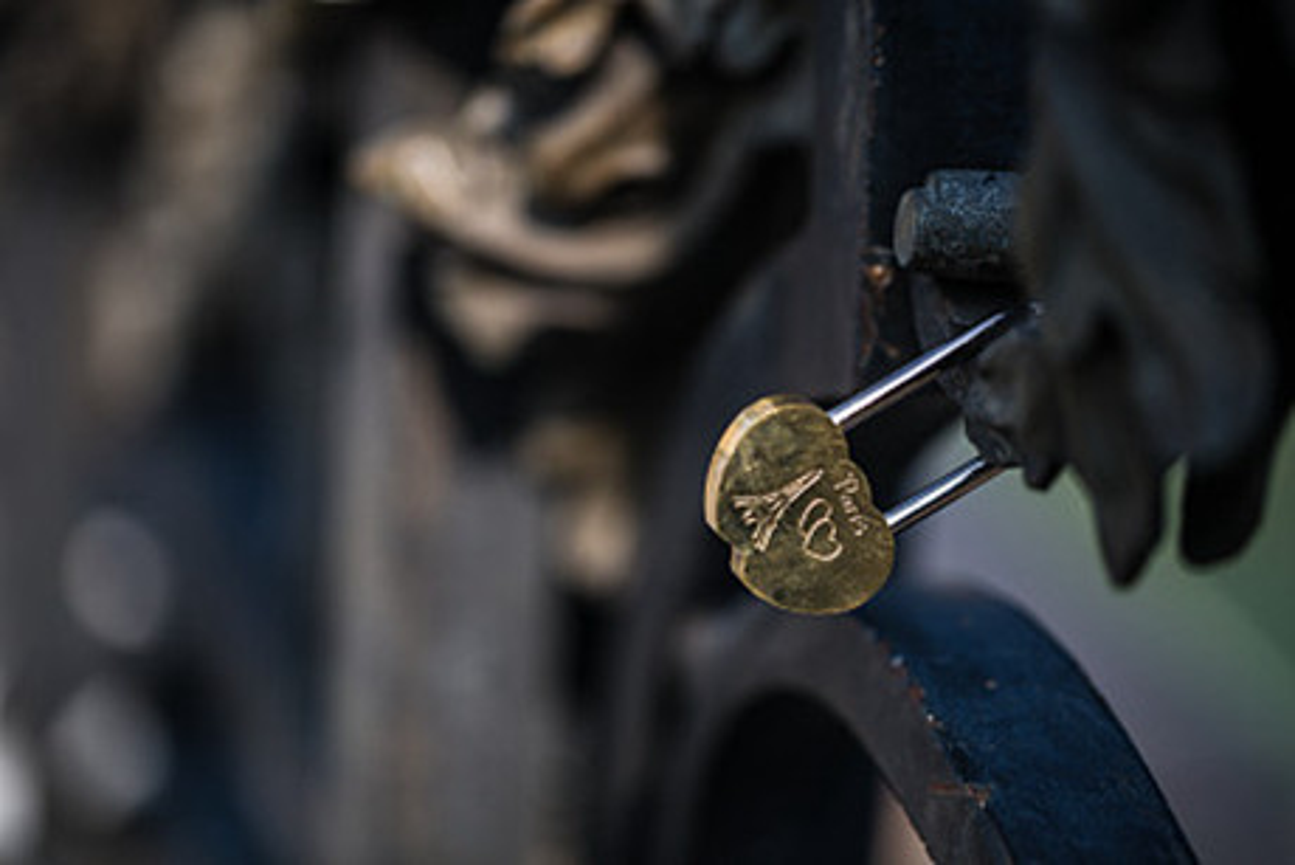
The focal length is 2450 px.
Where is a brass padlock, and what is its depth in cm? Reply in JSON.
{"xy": [823, 491], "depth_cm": 40.6}
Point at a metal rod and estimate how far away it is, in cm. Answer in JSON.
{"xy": [916, 373], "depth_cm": 42.0}
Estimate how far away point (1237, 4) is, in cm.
33.8
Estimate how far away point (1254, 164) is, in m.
0.34
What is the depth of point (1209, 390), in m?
0.33
